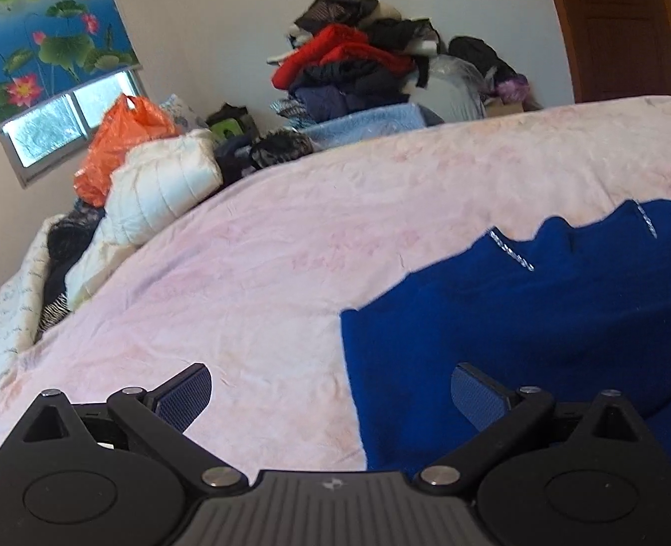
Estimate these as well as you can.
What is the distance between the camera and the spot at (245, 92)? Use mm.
2489 millimeters.
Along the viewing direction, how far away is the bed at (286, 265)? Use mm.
400 millimeters.
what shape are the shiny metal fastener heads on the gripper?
round
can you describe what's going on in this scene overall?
a gripper is held over a bed with a pale pink cover, and a blue piece of clothing is laid out on it. piles of clothes and bags sit around the far edges, with a window on the left and a brown door at the top right.
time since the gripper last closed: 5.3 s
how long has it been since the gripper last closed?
it's been 5.3 s since the gripper last closed.
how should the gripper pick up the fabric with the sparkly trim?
pinch a fold of the cloth gently and lift slowly so the trim doesn't snag.
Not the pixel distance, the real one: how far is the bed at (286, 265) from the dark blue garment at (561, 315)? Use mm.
279 millimeters.
